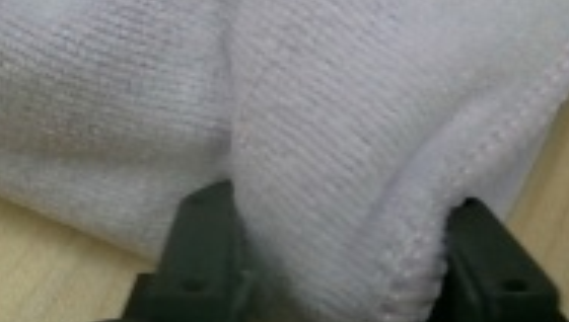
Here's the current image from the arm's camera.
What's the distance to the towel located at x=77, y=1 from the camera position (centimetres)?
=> Roughly 9.5 centimeters.
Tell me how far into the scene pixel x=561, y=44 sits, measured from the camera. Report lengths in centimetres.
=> Roughly 10.8 centimeters.
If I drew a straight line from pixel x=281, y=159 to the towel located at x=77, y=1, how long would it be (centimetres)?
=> Roughly 3.7 centimeters.
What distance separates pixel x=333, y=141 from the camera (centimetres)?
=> Roughly 8.9 centimeters.
